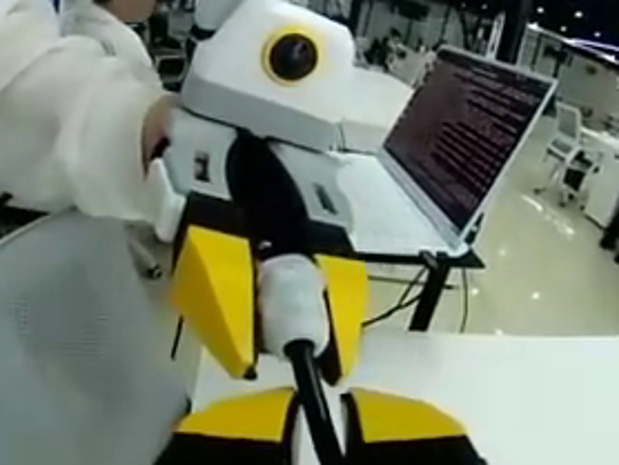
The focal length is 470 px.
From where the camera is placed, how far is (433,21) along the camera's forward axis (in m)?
4.367

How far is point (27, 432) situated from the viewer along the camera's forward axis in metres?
0.256

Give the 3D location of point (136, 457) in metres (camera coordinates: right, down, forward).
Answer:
(-0.155, 0.205, 0.369)

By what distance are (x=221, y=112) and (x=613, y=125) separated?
19.123 feet

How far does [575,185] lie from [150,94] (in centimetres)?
452.5

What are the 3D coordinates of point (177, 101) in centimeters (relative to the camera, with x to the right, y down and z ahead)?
(-6.6, -6.4, 22.1)

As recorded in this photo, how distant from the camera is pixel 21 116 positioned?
27.0cm

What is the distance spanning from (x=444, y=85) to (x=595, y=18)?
5.359 metres

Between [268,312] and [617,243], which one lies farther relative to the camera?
[617,243]

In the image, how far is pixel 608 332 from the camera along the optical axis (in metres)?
2.119

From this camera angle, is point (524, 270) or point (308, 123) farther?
point (524, 270)

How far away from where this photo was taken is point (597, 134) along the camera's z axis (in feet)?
12.334

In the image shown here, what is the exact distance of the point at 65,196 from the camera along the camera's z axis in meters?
0.297

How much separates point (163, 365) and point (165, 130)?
318 millimetres

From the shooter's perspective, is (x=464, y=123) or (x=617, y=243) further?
(x=617, y=243)

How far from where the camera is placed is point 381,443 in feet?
0.284

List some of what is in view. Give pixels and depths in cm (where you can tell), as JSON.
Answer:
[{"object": "cable", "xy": [326, 437]}, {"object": "gland", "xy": [295, 305], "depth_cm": 13.2}]

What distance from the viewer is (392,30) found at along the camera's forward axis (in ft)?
15.171
